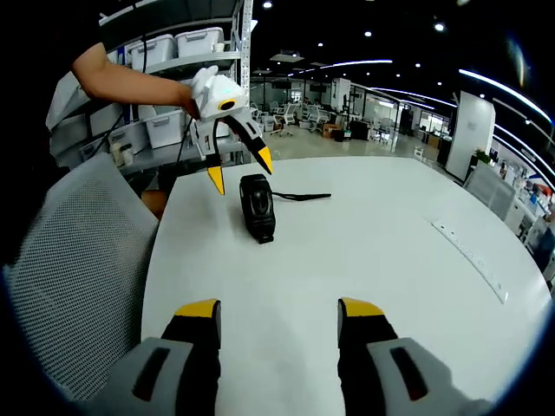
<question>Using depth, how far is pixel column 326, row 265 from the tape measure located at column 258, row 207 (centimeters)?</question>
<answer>around 13.2 cm</answer>
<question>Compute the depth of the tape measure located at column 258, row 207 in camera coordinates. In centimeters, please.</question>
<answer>around 27.4 cm</answer>
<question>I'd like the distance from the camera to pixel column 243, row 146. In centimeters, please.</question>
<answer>around 99.8 cm</answer>
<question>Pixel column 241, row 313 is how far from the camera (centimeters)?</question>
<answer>around 19.1 cm</answer>
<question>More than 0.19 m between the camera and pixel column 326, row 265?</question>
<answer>yes</answer>
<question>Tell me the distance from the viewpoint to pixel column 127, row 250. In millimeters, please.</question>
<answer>around 225 mm</answer>
